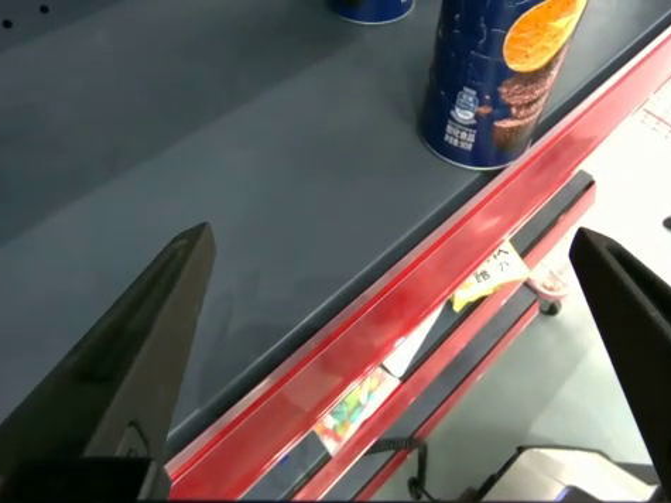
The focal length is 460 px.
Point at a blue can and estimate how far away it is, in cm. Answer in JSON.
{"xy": [500, 44], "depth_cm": 20.2}
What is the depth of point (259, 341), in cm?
21.5
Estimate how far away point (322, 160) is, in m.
0.27
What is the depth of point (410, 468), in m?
1.03
